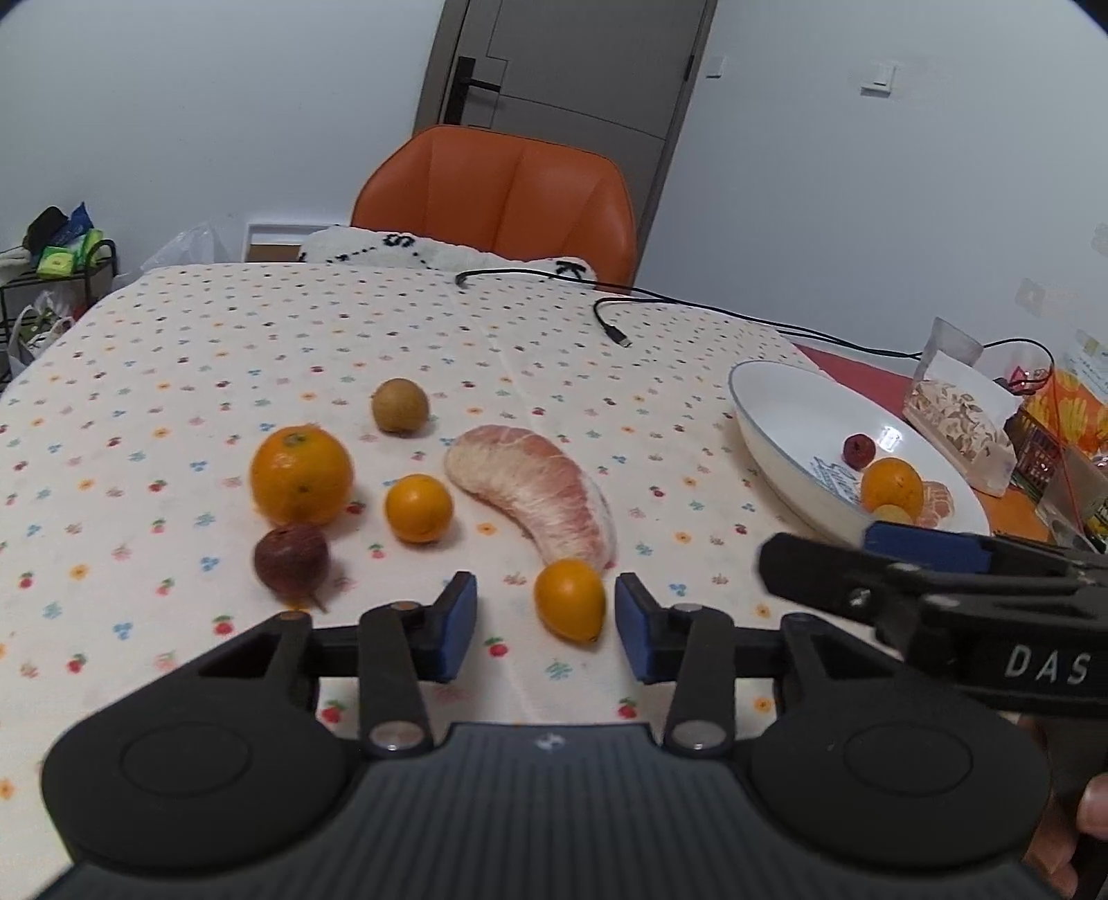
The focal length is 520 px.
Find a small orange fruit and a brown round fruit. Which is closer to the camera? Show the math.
Small orange fruit: pixel (302, 473), depth ≈ 16.0 cm
Brown round fruit: pixel (401, 410), depth ≈ 23.1 cm
Compare the depths: 16.0 < 23.1
Answer: small orange fruit
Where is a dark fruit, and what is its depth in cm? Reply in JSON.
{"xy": [290, 557], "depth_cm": 14.3}
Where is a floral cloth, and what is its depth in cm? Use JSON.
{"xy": [132, 433], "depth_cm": 18.7}
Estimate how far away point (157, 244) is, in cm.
121.6
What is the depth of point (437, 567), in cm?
18.0
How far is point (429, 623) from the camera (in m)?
0.108
